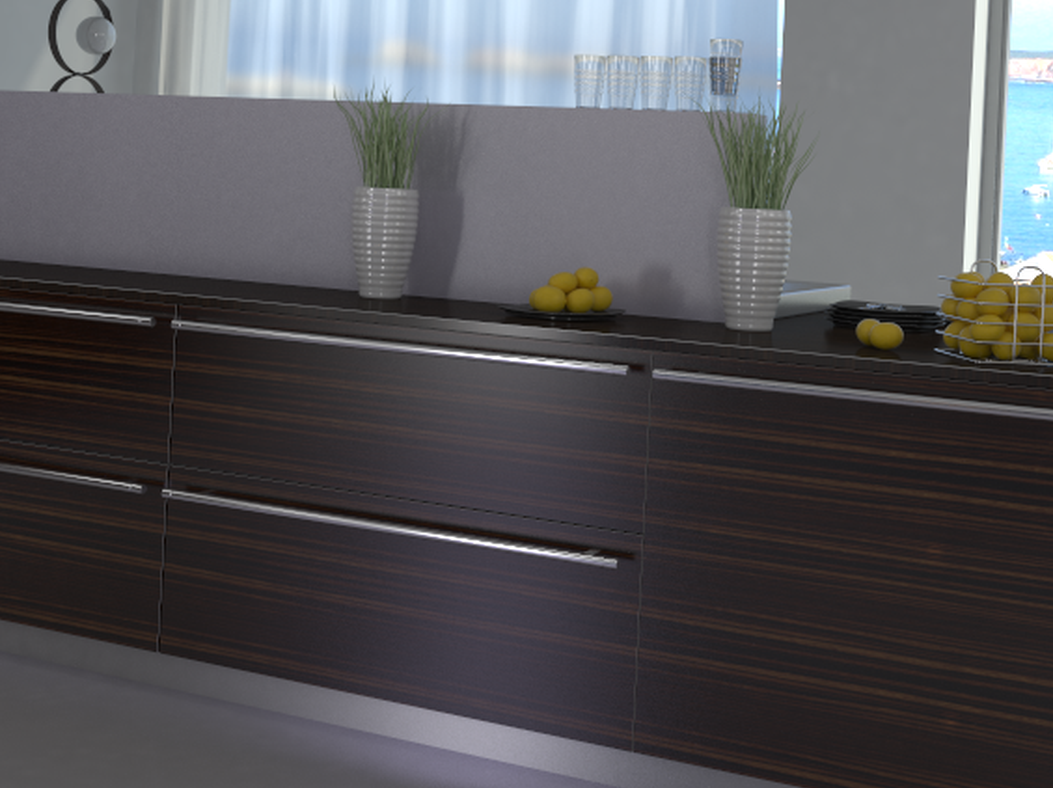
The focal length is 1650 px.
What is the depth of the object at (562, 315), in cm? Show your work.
Edges: (501, 309), (621, 316)
Actual span ≈ 24.9 cm
Span in pixels = √((621 − 501)² + (316 − 309)²) = 120 px
Depth = focal length × actual span / span in pixels = 1650 × 24.9 / 120 = 342.4 cm
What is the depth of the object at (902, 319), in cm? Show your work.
Edges: (830, 321), (943, 323)
Actual span ≈ 24.6 cm
Span in pixels = √((943 − 830)² + (323 − 321)²) = 113 px
Depth = focal length × actual span / span in pixels = 1650 × 24.6 / 113 = 359.2 cm
